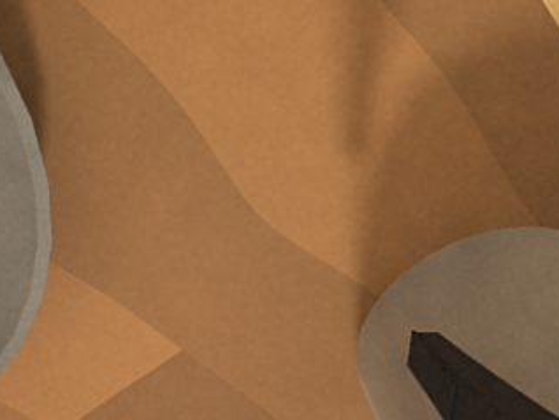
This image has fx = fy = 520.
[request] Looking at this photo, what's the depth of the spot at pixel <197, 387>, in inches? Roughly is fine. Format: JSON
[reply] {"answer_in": 7}
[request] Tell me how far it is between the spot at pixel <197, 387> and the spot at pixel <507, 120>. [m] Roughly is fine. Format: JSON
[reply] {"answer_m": 0.13}
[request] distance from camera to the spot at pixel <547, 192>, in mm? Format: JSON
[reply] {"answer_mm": 168}
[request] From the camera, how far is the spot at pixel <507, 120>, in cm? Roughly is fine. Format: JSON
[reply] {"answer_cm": 15}
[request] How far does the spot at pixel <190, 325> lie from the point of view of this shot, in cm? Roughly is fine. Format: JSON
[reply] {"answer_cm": 17}
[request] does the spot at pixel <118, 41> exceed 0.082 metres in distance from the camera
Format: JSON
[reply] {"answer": true}
